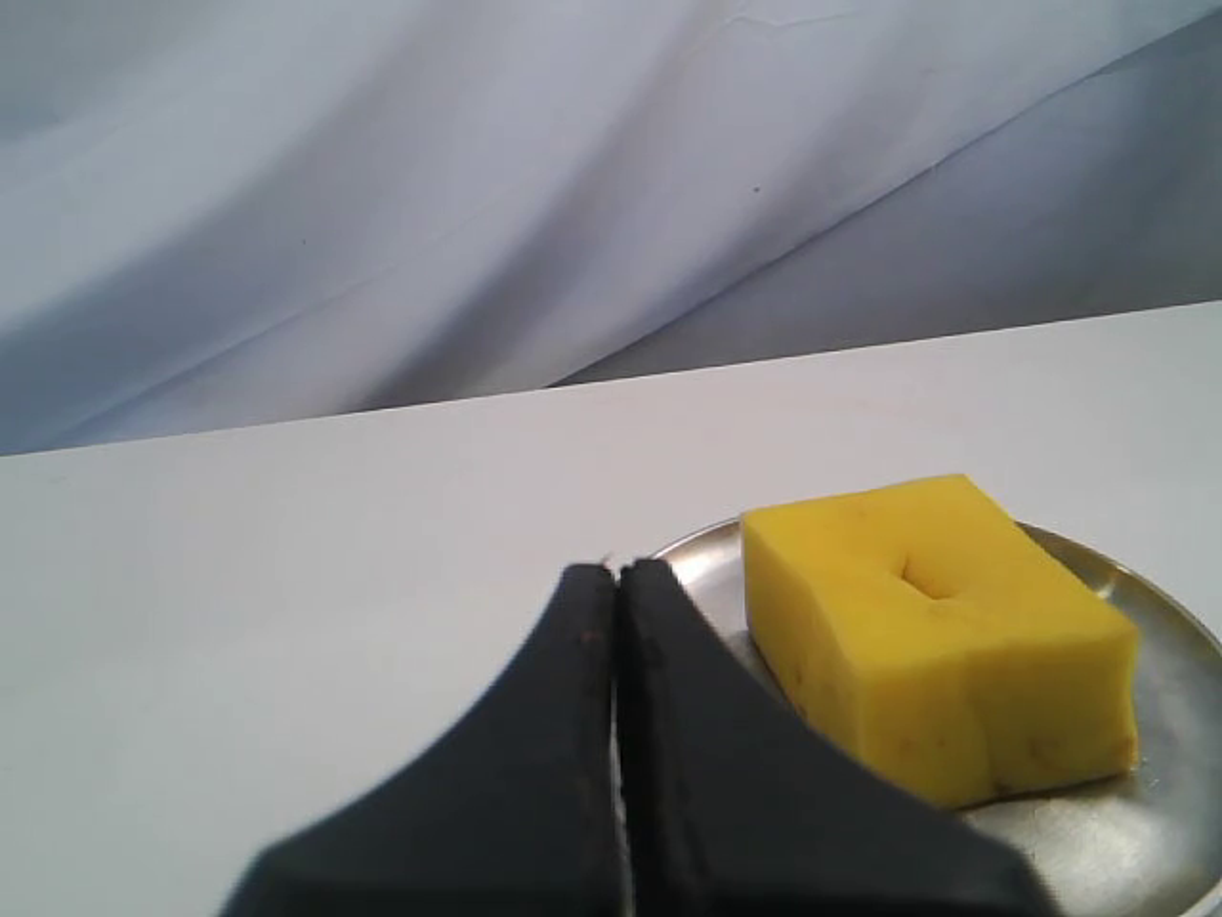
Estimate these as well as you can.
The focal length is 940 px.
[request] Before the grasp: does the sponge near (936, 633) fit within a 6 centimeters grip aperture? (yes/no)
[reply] No.
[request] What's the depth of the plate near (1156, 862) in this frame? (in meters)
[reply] About 0.222 meters.
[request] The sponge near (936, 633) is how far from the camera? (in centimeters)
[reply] About 23.3 centimeters.
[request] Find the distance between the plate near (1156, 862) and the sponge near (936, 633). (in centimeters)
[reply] About 7.1 centimeters.
